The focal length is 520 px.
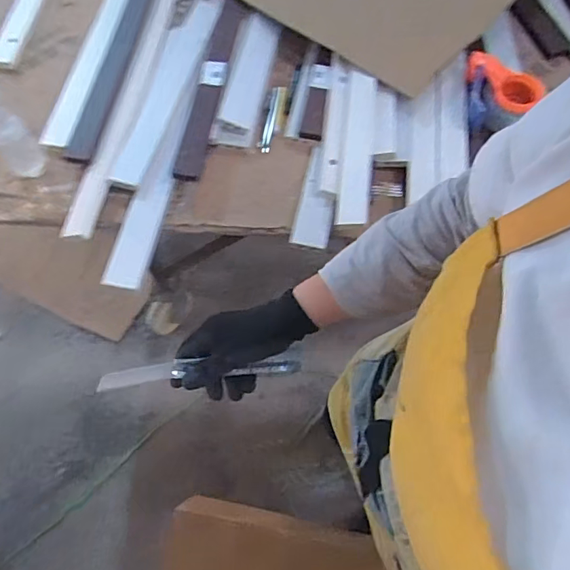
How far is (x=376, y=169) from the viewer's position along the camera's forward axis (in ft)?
3.06

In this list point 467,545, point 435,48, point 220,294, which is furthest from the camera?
point 435,48

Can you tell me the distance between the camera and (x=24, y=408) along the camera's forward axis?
138.5cm

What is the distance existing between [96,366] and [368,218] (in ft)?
2.99

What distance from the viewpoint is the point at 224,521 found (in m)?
0.99

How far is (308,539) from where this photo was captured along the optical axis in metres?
1.00

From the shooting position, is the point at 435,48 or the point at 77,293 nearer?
the point at 77,293

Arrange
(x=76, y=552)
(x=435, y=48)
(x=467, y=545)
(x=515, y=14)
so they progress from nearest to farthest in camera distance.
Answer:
(x=467, y=545) < (x=515, y=14) < (x=76, y=552) < (x=435, y=48)

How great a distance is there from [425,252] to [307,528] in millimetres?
764

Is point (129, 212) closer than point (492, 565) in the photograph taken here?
No

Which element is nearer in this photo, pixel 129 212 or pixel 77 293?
pixel 129 212

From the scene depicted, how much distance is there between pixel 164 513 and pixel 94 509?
0.574ft

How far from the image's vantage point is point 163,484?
1.30 meters

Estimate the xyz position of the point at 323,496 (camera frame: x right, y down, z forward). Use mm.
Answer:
(98, 539, 1316)

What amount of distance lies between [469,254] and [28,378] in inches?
55.03

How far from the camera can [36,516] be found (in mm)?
1272

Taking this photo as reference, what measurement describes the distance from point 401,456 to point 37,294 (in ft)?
4.51

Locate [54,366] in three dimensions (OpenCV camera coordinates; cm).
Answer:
(-63.9, 22.5, 143.1)

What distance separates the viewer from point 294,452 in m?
1.36

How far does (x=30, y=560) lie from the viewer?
1223 mm

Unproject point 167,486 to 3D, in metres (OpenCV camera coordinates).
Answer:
(-0.295, 0.508, 1.300)

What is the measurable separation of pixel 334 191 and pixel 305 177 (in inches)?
2.54

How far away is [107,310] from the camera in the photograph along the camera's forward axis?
151.0cm
